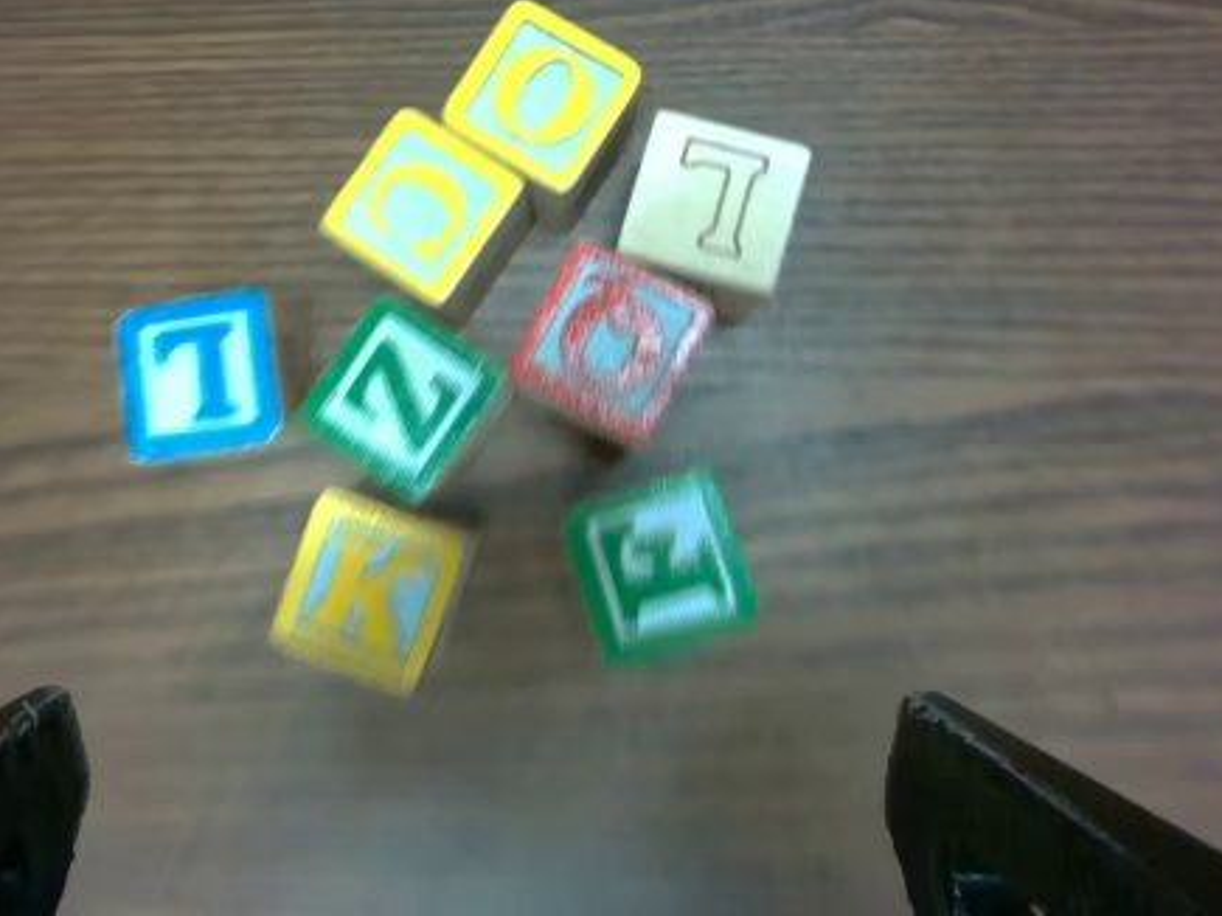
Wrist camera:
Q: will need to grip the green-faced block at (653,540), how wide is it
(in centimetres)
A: Approximately 2.9 cm.
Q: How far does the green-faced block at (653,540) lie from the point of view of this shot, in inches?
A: The camera is 6.5 in from the green-faced block at (653,540).
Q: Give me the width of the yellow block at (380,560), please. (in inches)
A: The yellow block at (380,560): about 1.2 in.
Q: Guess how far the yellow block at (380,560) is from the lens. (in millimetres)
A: The yellow block at (380,560) sits about 171 mm away.
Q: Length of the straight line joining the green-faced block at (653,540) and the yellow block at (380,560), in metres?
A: My estimate is 0.050 m.
